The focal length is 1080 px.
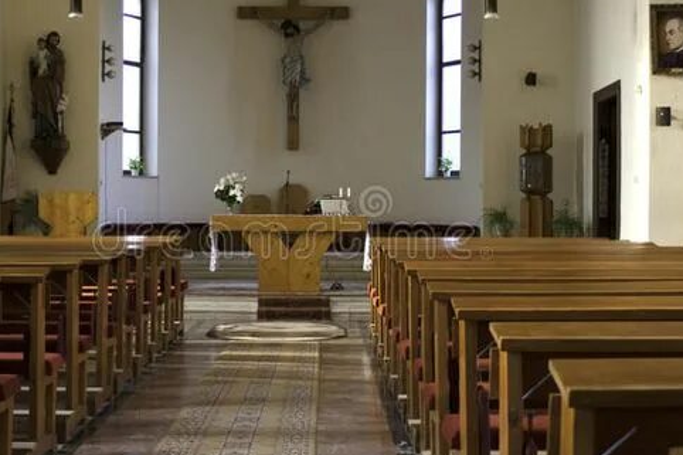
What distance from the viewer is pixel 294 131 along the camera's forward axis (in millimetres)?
15323

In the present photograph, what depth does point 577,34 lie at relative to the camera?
517 inches

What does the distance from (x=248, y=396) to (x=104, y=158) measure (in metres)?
9.19

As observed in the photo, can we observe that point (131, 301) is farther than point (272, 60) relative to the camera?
No

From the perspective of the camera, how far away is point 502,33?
1339 centimetres

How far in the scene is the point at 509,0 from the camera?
527 inches

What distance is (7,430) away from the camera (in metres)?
3.96

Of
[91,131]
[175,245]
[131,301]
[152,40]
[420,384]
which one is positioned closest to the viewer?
[420,384]

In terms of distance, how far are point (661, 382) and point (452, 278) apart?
2.32m

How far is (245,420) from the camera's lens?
5227 mm

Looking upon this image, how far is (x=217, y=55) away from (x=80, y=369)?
10.9 m

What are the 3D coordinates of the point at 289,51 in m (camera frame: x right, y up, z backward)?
(-0.74, 2.51, -15.42)

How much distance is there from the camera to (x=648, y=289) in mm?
3563

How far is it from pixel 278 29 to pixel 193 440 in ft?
37.1

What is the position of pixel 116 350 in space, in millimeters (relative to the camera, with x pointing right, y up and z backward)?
(-1322, -726, -6325)

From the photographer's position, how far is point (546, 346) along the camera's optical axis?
2338 millimetres

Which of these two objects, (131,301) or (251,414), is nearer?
(251,414)

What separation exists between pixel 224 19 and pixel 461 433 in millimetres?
12962

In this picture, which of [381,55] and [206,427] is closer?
[206,427]

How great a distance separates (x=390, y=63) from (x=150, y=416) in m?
10.8

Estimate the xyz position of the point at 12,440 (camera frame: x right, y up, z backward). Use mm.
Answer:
(-1262, -815, -4099)

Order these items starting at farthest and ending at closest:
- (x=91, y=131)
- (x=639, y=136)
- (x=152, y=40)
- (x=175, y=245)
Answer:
(x=152, y=40), (x=91, y=131), (x=639, y=136), (x=175, y=245)

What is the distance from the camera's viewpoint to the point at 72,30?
13.0 m
